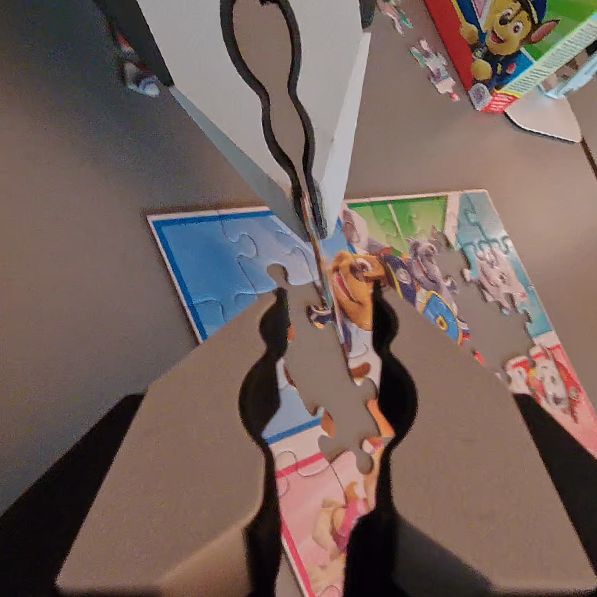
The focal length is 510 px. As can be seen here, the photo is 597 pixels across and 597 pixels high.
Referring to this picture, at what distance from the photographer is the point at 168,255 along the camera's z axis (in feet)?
0.653

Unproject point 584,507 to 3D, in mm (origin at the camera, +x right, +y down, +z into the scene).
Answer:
(41, 30, 68)

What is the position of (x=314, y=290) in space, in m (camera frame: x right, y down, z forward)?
(0.008, -0.002, 0.235)

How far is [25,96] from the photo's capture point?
7.62 inches

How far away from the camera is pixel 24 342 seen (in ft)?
0.520

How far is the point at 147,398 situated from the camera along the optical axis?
9.2 cm

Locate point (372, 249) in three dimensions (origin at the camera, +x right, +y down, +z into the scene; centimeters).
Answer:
(4.0, -2.4, 27.0)

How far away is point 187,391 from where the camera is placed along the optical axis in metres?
0.094

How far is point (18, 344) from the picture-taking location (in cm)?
15.8

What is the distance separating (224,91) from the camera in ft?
0.511

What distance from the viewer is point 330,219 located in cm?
17.9

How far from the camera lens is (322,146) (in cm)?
16.3
